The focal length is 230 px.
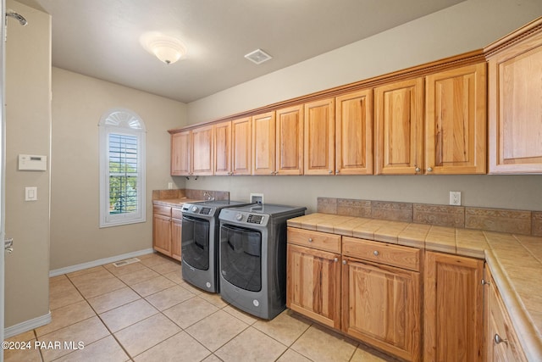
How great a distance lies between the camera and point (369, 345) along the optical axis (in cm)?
186

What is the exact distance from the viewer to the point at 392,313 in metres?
1.66

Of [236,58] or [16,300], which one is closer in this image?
[16,300]

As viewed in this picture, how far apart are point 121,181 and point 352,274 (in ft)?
12.2

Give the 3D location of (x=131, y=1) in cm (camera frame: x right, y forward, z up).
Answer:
(-118, 194, 152)

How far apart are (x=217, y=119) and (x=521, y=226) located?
11.2 feet

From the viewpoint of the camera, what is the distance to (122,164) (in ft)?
12.4

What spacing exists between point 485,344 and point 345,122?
1.82 meters

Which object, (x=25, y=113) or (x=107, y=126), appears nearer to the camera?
(x=25, y=113)

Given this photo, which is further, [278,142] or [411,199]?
[278,142]

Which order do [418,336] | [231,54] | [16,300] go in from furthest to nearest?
1. [231,54]
2. [16,300]
3. [418,336]

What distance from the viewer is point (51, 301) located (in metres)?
2.51

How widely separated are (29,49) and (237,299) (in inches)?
120

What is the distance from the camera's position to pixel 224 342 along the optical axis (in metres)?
1.92

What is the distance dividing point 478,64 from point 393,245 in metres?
1.39

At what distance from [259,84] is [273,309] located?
2933 millimetres

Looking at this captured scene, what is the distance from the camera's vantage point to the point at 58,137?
317cm

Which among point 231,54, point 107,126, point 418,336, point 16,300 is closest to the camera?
point 418,336

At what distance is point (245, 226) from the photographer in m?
2.34

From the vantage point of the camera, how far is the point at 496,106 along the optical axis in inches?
58.3

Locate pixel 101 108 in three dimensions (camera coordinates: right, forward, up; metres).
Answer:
(-2.61, 3.53, 1.11)

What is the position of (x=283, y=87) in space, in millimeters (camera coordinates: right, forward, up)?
(166, 3113, 1262)

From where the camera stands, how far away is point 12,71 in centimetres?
199
